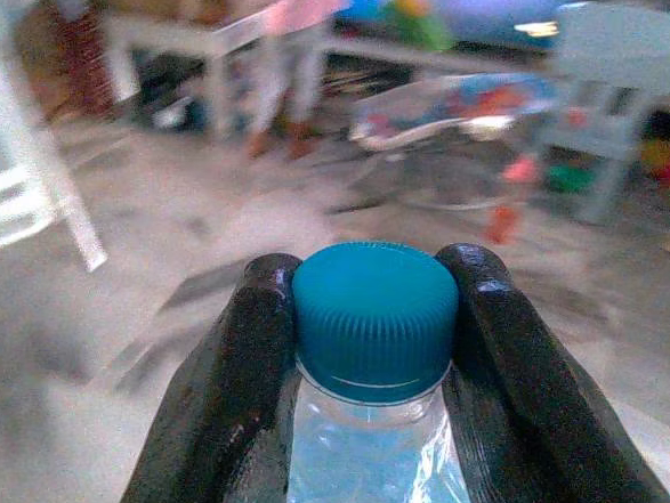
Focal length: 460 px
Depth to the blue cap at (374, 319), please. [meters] 0.071 m
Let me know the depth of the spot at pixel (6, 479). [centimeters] 79.0 cm
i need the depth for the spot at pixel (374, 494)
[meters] 0.103 m
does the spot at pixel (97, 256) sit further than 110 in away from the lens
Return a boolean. false
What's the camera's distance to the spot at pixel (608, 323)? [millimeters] 1092 mm
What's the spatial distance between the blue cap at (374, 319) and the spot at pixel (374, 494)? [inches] 2.1 in
